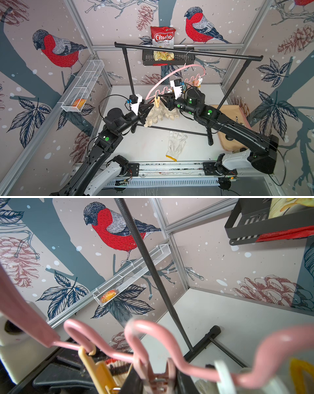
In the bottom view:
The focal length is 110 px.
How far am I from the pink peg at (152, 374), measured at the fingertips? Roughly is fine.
around 0.02 metres
